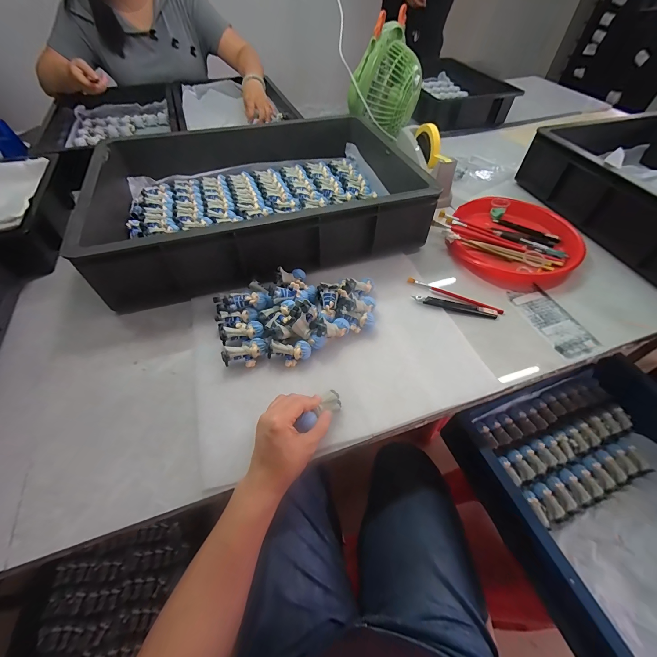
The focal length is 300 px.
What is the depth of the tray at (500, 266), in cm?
61.7
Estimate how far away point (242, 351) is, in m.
0.414
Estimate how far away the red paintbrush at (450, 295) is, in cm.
53.2
